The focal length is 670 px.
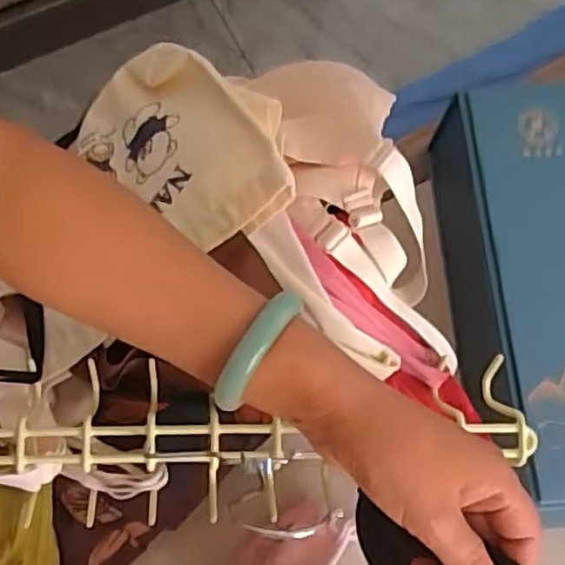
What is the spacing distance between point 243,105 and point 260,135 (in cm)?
3.2

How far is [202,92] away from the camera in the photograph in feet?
1.51

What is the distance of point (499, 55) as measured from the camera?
2.427 ft

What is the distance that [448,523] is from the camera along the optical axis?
29.9cm

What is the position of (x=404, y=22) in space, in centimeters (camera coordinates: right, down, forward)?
(25.5, -55.2, 144.4)

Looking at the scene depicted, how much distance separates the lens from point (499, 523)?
1.063ft

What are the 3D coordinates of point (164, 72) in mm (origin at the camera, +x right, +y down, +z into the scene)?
(-87, -154, 488)

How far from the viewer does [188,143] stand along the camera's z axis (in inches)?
17.62

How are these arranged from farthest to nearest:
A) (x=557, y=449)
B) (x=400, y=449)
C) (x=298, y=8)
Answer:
(x=298, y=8)
(x=557, y=449)
(x=400, y=449)

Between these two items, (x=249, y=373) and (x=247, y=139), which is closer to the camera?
(x=249, y=373)

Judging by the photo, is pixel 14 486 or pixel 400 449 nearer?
pixel 400 449

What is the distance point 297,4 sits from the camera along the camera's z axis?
55.34 inches

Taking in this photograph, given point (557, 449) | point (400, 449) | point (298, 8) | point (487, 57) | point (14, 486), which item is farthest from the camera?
point (298, 8)

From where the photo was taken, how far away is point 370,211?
43.7 centimetres

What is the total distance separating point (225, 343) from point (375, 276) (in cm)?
15.7

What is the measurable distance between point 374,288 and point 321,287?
0.121 ft

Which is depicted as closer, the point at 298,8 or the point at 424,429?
the point at 424,429

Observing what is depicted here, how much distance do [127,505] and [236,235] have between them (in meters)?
0.21

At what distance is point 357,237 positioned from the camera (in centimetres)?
43.1

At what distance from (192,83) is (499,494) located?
32.8cm

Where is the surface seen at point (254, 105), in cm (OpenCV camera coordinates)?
(-1.8, -11.3, 42.9)

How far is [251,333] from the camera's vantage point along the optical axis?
1.009 feet

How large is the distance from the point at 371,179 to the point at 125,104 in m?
0.20
